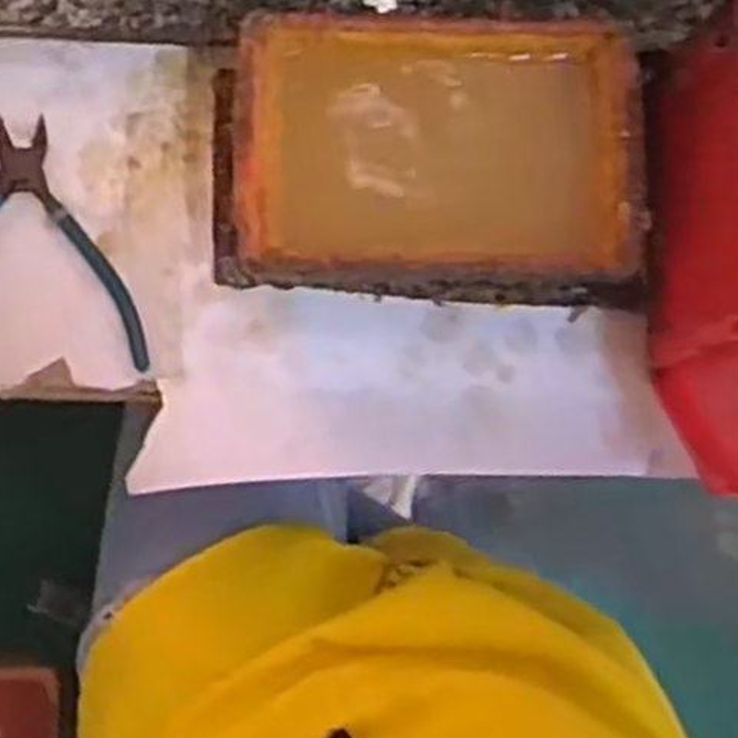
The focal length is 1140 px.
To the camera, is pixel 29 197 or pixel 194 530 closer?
pixel 29 197

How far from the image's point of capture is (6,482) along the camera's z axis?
1.449 metres

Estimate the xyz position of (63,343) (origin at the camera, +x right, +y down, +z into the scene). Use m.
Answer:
(-0.163, -0.014, 0.603)

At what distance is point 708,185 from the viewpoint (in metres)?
0.564

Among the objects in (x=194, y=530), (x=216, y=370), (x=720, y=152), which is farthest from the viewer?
(x=194, y=530)

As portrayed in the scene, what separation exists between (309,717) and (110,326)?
22.7 cm

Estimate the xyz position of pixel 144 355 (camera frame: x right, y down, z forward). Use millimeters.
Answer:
(-119, -7, 601)

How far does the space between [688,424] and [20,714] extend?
0.430 meters

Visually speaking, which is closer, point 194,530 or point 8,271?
point 8,271

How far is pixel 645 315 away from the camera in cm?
63.6

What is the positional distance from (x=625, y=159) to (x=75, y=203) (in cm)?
29.0

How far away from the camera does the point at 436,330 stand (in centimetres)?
62.3

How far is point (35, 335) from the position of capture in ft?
1.979

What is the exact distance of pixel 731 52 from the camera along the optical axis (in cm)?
54.3

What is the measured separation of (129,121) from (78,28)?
5.8cm

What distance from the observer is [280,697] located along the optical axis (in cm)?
59.6

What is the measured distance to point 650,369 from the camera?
0.634 meters

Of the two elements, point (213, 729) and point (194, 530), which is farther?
point (194, 530)

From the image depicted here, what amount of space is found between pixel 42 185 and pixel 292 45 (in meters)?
0.158

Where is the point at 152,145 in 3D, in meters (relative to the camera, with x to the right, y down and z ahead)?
(-0.119, -0.123, 0.619)

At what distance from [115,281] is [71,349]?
0.043 meters

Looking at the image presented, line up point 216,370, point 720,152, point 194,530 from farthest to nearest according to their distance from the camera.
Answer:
point 194,530, point 216,370, point 720,152

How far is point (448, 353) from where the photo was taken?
623mm
